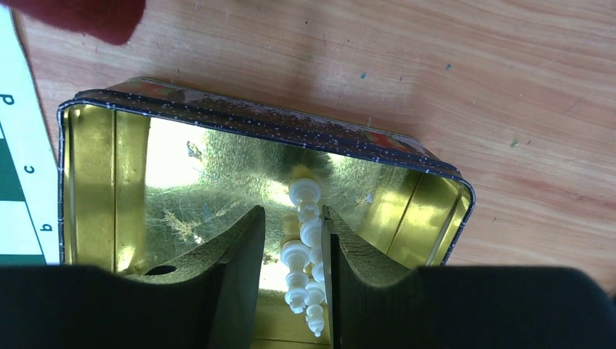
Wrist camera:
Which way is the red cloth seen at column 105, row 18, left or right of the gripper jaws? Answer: left
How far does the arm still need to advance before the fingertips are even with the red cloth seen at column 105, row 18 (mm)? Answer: 64mm
